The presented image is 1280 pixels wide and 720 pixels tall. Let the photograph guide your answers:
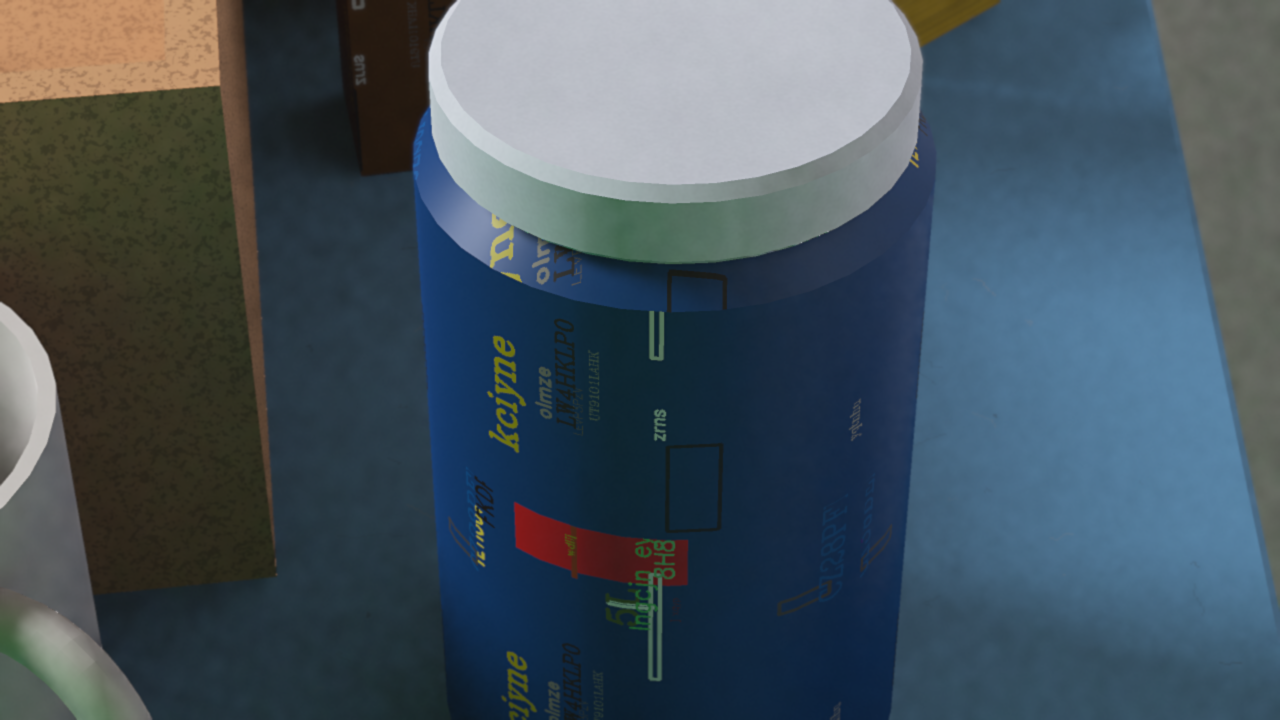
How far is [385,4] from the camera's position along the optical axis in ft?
2.10

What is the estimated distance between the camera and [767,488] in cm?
44.9

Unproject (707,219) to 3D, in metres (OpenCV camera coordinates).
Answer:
(0.010, -0.021, 0.415)

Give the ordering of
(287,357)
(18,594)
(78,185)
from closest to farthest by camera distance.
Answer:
(18,594), (78,185), (287,357)

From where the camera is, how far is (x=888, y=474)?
18.52 inches

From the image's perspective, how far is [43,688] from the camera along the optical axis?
470 mm

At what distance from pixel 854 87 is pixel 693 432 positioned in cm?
6.0

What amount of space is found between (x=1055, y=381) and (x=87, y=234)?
0.728 feet

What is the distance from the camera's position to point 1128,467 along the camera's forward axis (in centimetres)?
59.1

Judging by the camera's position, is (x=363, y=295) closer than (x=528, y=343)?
No

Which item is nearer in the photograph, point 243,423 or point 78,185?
point 78,185

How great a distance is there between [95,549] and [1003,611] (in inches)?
7.16

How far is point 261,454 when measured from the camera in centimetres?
54.4

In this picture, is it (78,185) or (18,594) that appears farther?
(78,185)

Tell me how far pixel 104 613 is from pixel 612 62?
0.18 m

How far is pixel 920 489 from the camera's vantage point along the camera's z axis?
585mm

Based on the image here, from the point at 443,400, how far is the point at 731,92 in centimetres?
7.5

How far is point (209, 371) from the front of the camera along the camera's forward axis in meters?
0.53

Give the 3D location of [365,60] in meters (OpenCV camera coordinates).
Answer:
(-0.064, -0.070, 0.650)

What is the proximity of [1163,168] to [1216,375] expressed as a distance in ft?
0.26

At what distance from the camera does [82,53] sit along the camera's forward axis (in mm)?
708

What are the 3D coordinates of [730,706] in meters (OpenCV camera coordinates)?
(0.016, 0.060, 0.479)

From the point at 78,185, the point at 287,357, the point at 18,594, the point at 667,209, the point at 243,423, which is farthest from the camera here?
the point at 287,357
